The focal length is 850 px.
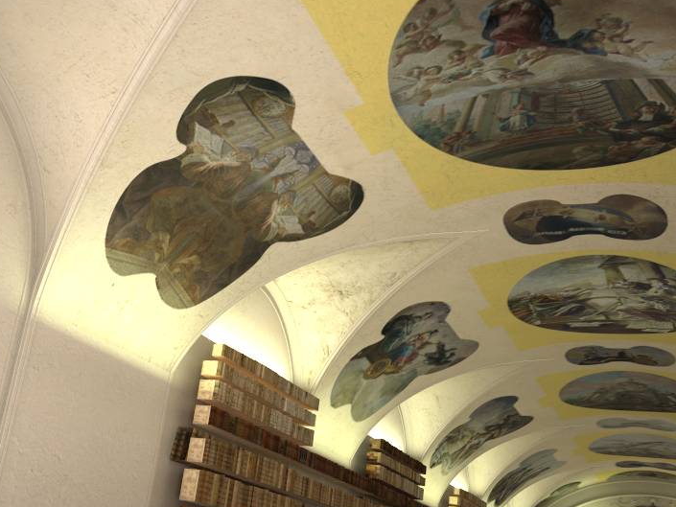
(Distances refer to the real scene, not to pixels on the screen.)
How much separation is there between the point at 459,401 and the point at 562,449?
9.87 meters

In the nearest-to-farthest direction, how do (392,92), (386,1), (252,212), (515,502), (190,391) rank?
(386,1)
(392,92)
(252,212)
(190,391)
(515,502)

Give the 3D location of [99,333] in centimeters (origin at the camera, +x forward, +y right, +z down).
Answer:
(1091, -312, 104)

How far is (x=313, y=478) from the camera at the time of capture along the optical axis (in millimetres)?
17261

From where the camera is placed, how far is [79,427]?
10471mm

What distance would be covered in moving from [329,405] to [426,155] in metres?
7.19

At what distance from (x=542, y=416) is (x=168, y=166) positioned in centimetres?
1861

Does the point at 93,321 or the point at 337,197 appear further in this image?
the point at 337,197

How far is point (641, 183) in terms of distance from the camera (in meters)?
12.4

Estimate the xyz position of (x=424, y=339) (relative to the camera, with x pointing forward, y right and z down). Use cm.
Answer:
(1791, 180, 181)

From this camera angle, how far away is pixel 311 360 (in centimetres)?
1655

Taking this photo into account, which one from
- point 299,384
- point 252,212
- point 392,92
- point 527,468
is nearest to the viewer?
point 392,92

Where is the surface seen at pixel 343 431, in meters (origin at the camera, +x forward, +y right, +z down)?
(18.45, 0.12, 3.89)

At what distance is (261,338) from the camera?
15.5 metres

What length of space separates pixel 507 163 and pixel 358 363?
6372 millimetres

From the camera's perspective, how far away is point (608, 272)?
15.8 metres

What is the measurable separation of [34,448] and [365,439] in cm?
1182

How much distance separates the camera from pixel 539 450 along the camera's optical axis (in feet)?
97.7

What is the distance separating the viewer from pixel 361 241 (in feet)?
44.8

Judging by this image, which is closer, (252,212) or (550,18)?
(550,18)

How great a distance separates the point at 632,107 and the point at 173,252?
6073 millimetres

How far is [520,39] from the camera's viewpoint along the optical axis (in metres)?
9.65

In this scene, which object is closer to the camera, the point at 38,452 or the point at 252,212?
the point at 38,452
